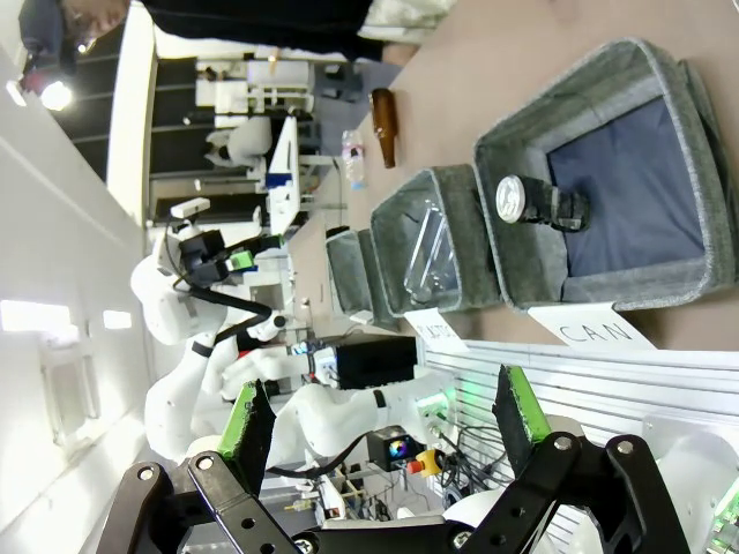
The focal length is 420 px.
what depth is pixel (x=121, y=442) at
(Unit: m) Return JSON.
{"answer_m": 3.374}
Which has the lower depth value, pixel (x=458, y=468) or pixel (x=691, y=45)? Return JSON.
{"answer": "pixel (x=691, y=45)"}
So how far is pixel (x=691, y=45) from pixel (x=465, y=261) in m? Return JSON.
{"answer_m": 0.418}
